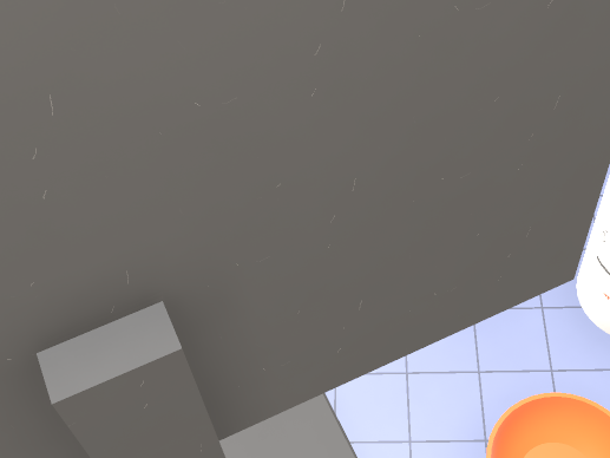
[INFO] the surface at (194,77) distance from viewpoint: 29.8 centimetres
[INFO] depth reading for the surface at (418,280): 47.2 centimetres
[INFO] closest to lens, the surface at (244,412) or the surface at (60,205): the surface at (60,205)
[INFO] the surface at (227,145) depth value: 33.1 centimetres
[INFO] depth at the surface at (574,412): 61.3 centimetres
